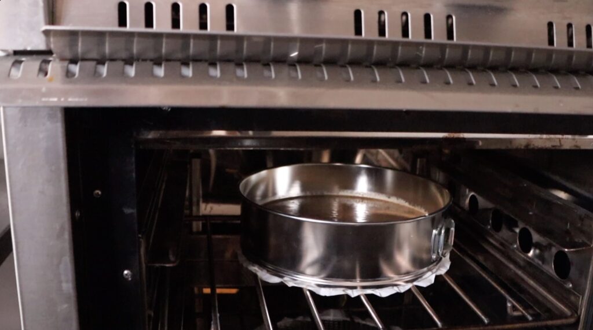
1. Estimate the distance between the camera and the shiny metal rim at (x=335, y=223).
~35.7 in
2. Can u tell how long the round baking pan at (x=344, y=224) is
~9.5 in
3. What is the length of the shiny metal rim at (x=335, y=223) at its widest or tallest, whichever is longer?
~9.6 in
